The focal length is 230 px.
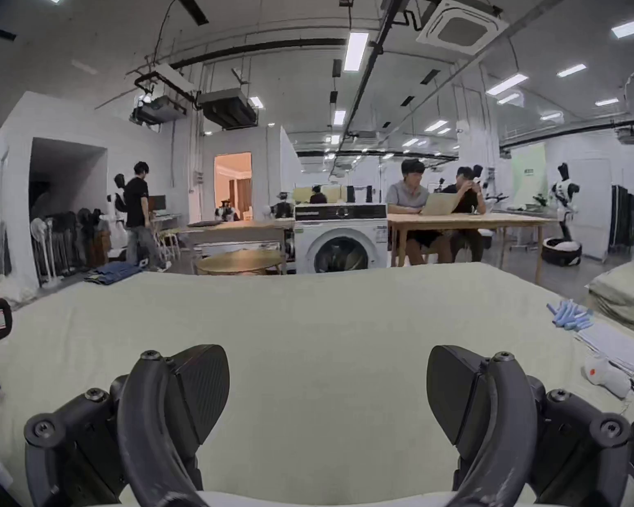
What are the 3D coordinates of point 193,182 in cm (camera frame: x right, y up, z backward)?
(-333.1, 186.6, -547.2)

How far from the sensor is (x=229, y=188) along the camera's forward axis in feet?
20.967

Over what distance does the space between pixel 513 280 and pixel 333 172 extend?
26.308 feet

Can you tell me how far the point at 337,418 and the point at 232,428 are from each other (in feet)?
0.477

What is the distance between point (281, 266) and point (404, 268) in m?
1.007

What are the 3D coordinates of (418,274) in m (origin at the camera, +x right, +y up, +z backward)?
(0.406, -0.089, -0.875)

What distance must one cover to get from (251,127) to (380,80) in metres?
4.679

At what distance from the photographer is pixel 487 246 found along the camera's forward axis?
135.29 inches

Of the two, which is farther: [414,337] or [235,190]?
[235,190]

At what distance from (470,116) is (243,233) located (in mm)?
6837

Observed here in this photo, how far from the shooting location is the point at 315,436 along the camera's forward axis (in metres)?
0.242

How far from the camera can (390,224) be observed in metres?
1.434

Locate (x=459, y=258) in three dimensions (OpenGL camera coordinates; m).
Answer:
(1.419, -0.068, -2.043)

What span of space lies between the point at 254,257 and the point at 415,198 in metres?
1.550

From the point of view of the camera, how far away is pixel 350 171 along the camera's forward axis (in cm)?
800.5

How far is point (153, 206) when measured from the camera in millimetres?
4442

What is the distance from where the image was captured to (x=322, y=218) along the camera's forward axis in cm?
138.2

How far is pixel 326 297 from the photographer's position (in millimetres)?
719

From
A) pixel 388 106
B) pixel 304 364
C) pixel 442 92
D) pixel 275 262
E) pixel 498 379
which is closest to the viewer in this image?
pixel 498 379

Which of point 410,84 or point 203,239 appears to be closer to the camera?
point 203,239

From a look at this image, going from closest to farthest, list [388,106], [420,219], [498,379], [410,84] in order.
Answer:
[498,379], [420,219], [410,84], [388,106]

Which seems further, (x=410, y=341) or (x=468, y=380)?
(x=410, y=341)

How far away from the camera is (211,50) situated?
3722 millimetres
